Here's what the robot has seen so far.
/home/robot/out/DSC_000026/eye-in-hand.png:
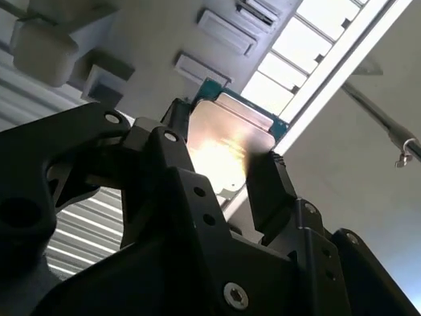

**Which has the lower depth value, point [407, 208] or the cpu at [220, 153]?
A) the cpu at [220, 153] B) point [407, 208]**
A

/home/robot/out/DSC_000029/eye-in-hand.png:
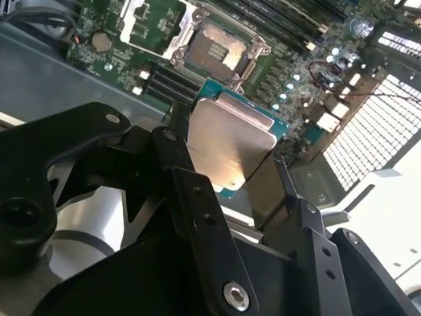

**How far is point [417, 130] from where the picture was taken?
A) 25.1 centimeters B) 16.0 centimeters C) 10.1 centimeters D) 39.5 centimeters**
A

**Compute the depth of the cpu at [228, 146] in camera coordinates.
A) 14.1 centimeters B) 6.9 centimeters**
A

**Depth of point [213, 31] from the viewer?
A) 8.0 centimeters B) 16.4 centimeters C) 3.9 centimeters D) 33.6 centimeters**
D

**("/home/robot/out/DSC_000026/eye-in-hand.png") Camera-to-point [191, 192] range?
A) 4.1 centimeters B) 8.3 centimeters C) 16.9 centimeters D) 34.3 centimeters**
B

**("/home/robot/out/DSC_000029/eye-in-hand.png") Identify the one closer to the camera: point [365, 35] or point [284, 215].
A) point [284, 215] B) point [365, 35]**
A

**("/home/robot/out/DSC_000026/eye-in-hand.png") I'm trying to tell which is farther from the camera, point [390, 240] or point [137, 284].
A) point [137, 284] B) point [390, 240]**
B

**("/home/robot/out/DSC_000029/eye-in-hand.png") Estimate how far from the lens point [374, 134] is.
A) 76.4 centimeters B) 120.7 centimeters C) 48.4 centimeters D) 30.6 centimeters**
D

